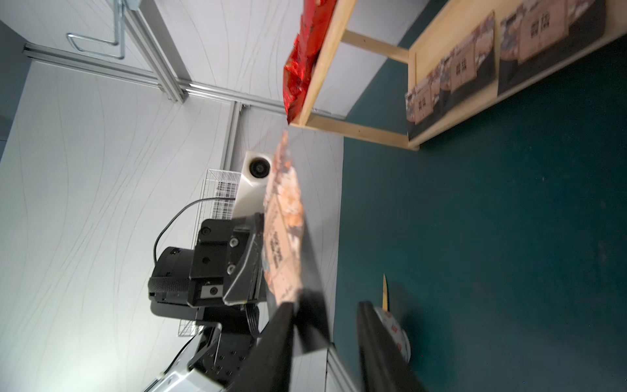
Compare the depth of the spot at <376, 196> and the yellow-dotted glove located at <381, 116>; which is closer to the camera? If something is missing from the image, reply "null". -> null
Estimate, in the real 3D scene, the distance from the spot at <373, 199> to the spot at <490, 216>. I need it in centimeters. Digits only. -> 26.7
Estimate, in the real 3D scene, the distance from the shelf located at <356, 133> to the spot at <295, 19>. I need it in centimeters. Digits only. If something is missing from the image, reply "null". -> 33.0
